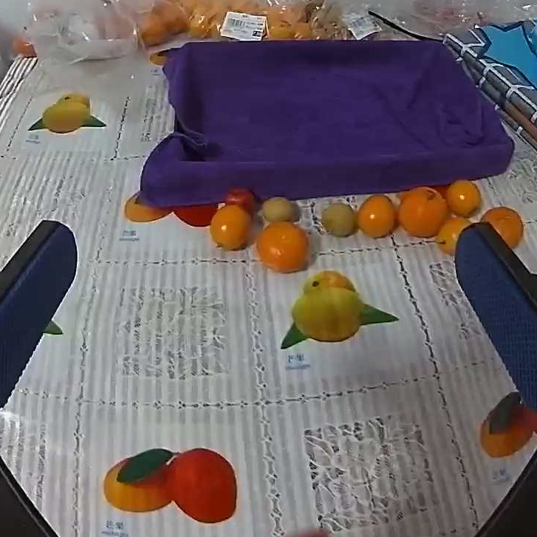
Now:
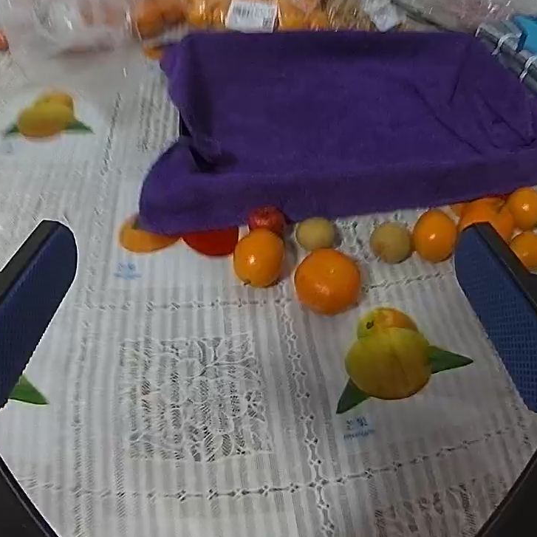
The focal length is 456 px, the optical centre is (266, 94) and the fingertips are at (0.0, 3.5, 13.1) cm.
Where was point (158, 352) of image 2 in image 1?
[149, 297]
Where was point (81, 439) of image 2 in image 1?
[86, 361]
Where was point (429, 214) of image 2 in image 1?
[373, 198]
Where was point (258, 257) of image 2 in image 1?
[229, 227]
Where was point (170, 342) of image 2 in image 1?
[158, 289]
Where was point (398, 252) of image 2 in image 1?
[344, 228]
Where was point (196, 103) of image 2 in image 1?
[189, 104]
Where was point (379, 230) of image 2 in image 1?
[329, 209]
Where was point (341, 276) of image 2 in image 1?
[291, 243]
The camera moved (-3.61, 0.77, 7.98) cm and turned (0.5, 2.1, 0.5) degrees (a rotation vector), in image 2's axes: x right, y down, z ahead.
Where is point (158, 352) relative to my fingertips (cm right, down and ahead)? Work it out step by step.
Same point in image 1: (149, 297)
Lens distortion: too large to triangulate
Depth ≈ 22.6 cm
Right of the camera ≈ -6.2 cm
Down from the camera ≈ 14.9 cm
From the fingertips = (right, down, depth) - fingertips = (-6.2, 14.9, 22.6) - (0.0, 3.5, 13.1) = (-6.2, 11.4, 9.5) cm
Would closing now pinch that exact spot? no
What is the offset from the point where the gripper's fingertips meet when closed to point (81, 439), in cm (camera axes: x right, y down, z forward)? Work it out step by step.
Same point in image 1: (86, 361)
Lens distortion: too large to triangulate
Depth ≈ 17.3 cm
Right of the camera ≈ -9.8 cm
Down from the camera ≈ 18.2 cm
From the fingertips = (right, down, depth) - fingertips = (-9.8, 18.2, 17.3) - (0.0, 3.5, 13.1) = (-9.8, 14.7, 4.2) cm
Would closing now pinch that exact spot? no
